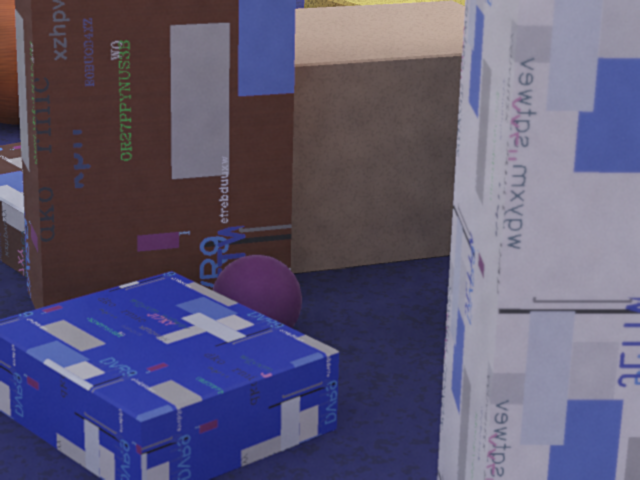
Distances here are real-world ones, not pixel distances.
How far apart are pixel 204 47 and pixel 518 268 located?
8.56 inches

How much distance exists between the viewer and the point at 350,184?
0.58 m

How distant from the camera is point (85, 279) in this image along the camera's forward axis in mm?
523

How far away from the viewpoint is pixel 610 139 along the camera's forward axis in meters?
0.31

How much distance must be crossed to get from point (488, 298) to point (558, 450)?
1.45 inches

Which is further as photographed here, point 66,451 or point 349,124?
point 349,124

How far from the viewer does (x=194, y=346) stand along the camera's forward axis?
451 millimetres

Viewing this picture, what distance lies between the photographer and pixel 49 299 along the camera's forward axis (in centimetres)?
52.2

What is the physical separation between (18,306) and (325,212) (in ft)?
0.39

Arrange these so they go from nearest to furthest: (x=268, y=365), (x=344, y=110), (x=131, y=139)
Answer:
(x=268, y=365), (x=131, y=139), (x=344, y=110)

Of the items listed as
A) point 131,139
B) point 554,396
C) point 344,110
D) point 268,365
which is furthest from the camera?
point 344,110

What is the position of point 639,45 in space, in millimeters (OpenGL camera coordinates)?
(64, 39, -305)

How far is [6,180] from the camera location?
59.5 cm

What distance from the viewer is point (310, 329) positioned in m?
0.53

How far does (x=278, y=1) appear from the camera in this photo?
0.51m

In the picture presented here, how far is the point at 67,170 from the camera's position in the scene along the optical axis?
1.668 ft

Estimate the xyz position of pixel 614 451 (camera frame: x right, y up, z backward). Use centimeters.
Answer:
(6.5, -4.7, -33.6)

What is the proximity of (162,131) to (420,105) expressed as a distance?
11.1cm

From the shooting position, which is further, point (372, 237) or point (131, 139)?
point (372, 237)

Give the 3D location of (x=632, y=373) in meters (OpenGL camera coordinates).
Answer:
(0.068, -0.029, -0.330)

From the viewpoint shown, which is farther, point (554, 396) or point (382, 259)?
point (382, 259)

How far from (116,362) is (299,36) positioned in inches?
7.92
